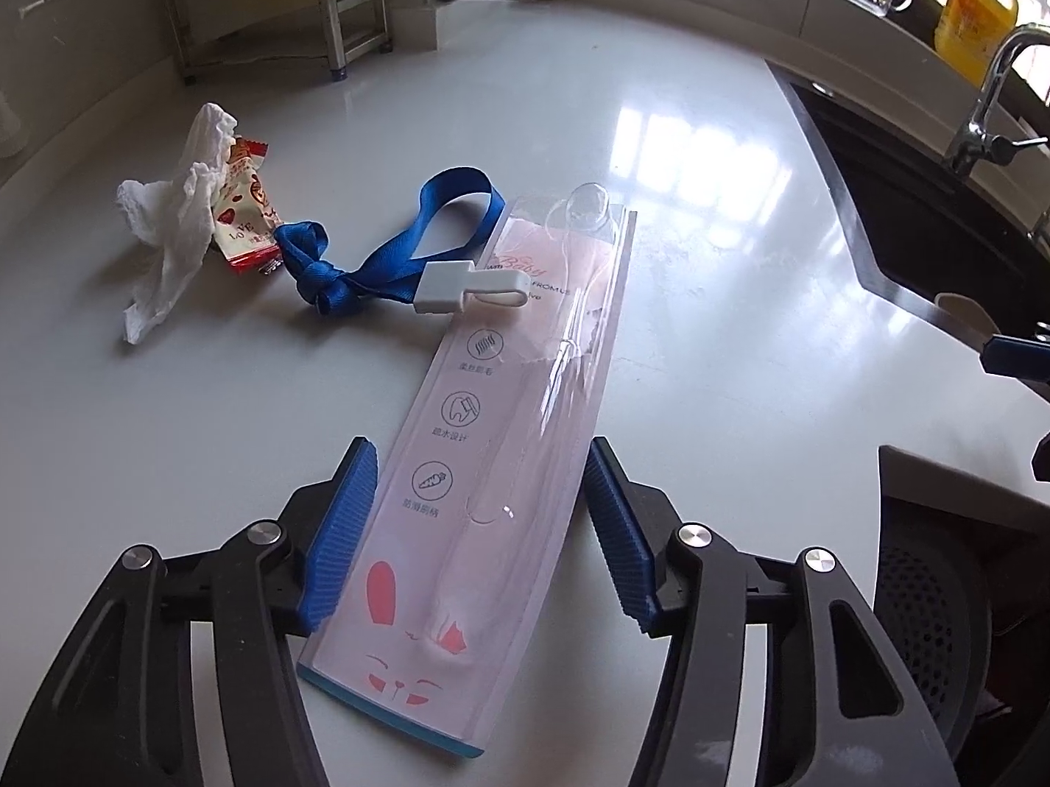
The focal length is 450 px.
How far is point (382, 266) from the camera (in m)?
0.154
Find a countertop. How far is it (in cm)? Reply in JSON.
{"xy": [700, 193], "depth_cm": 21.1}
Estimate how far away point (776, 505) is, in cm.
11.5
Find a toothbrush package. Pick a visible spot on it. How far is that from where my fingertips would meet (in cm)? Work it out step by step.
Where the fingertips would meet: at (478, 450), depth ≈ 13.1 cm
Toothbrush package: at (479, 503), depth ≈ 11.6 cm
Forward = object depth − fingertip depth = 11.6 − 13.1 = -1.5 cm
Right of the fingertips ≈ 0.0 cm
Down from the fingertips ≈ 1.1 cm
Distance = √(forward² + right² + down²) = √((-1.5)² + 0.0² + 1.1²) = 1.9 cm
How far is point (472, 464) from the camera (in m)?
0.122
